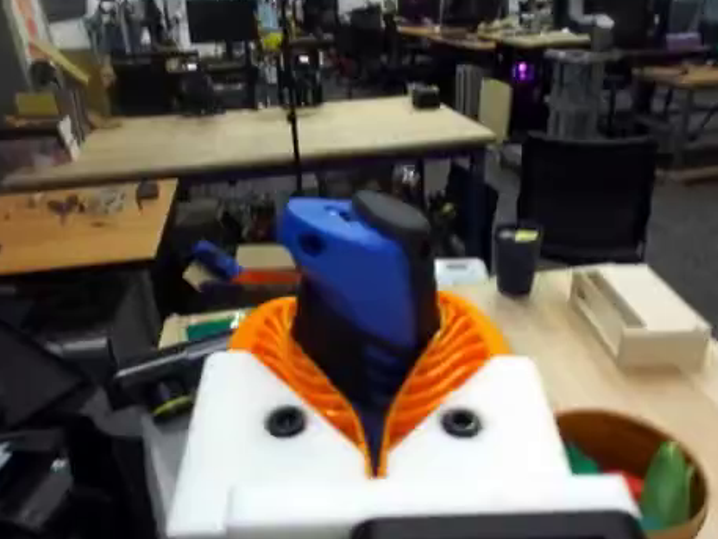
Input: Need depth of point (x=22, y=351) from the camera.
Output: Estimated at 0.830 m.
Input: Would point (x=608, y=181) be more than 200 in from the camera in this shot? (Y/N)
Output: N.
